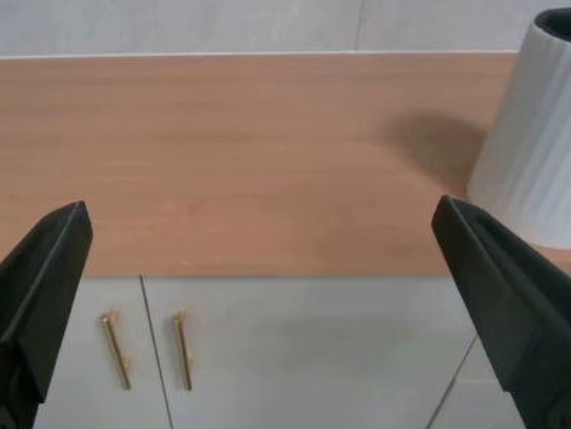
Q1. Camera-wise, the spot at pixel (134, 316) or the spot at pixel (341, 375), which is closer?
A1. the spot at pixel (134, 316)

Q2. How far away from the viewer does the cabinet doors at (273, 373) sit (centimetres)?
A2. roughly 61.9 cm

Q3. Can you tell how far the tabletop at (201, 143) is from the camera (centimetres)?
A3. roughly 65.8 cm

Q4. what depth is the spot at pixel (76, 389) at
[centimetres]
A4. roughly 62.0 cm

Q5. Is the spot at pixel (397, 389) nearer than 40 cm to the camera or not? (Y/N)
A5. N

Q6. Checking: how far is the spot at pixel (227, 6) from my camera right now (centimetres)?
A6. roughly 88.7 cm

